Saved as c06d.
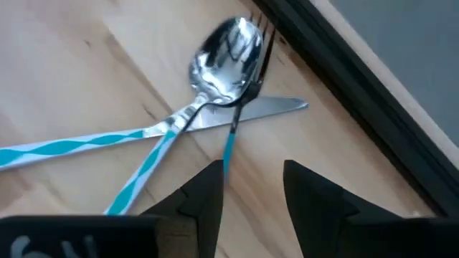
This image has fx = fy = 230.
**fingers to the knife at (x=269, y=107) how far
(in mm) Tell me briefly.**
Roughly 55 millimeters.

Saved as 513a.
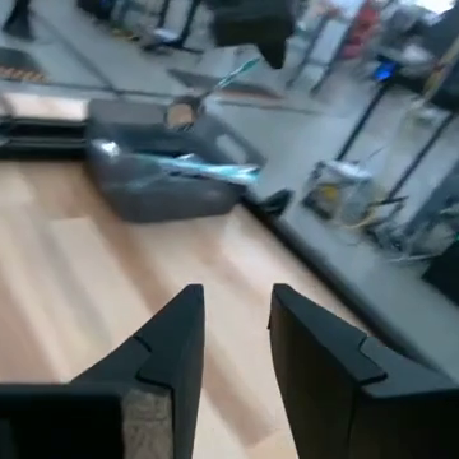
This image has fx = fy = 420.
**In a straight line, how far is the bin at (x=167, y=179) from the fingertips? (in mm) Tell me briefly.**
I estimate 349 millimeters.

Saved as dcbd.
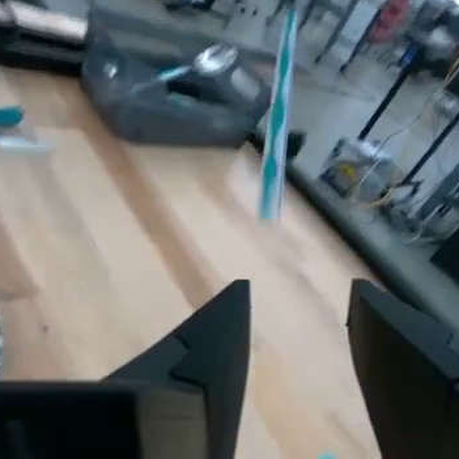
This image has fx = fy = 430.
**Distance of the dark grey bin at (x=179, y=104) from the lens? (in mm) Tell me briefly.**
Its depth is about 436 millimeters.

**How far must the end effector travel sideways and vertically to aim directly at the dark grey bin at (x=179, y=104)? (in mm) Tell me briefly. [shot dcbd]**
Move the gripper 97 millimeters left and 18 millimeters up.

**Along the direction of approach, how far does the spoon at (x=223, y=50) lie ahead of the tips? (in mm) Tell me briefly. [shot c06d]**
48 millimeters or so.

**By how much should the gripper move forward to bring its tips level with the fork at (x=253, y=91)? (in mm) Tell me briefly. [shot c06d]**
That'd be 54 millimeters.

